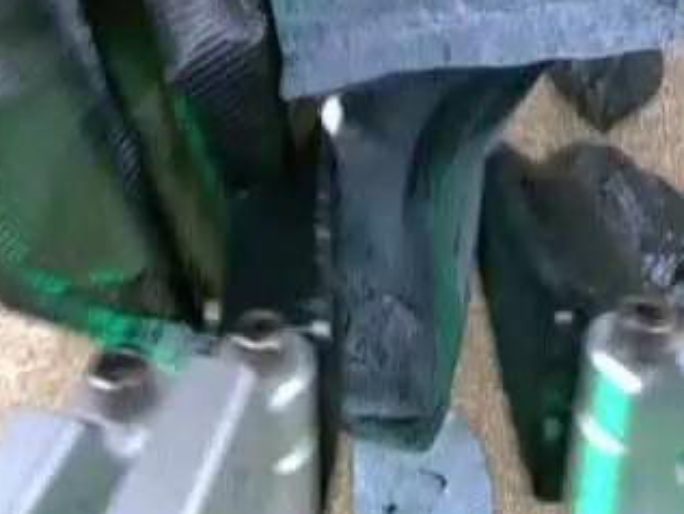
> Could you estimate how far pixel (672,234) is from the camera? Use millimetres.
Its depth is about 345mm.
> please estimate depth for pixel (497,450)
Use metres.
About 0.326m from the camera.
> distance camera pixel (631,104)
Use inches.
That's 14.8in.
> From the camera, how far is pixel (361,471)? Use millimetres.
Its depth is about 325mm.
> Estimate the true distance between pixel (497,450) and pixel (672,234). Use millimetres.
I get 118mm.
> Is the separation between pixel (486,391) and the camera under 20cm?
no
